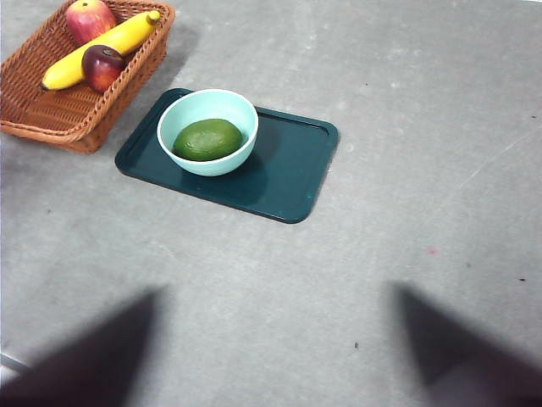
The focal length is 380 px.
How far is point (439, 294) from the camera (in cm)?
39.1
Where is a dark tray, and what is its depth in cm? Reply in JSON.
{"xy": [288, 175], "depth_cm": 48.0}
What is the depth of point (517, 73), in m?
0.56
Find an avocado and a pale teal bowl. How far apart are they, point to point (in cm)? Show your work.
Avocado: pixel (207, 141), depth: about 44.5 cm
Pale teal bowl: pixel (246, 118), depth: about 47.4 cm
Offset across the image: about 5.4 cm
Depth offset = 47.4 - 44.5 = 2.9 cm
Straight-line distance = sqrt(offset across the image^2 + depth offset^2) = sqrt(5.4^2 + 2.9^2) = 6.1 cm
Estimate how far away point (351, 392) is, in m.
0.35
